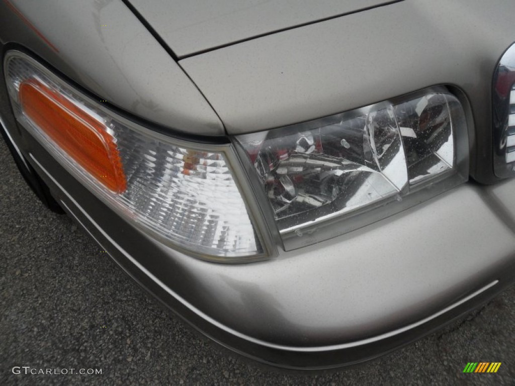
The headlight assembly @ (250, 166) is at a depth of 87.9 centimetres.
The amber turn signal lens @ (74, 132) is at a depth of 94.8 centimetres.
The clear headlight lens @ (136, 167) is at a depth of 90.3 centimetres.
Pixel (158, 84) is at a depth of 85.8 centimetres.
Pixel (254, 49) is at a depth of 88.6 centimetres.
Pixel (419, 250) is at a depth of 92.3 centimetres.
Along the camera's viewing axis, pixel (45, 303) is 128.7 centimetres out.
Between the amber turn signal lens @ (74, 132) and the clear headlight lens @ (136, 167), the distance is 11.4 centimetres.
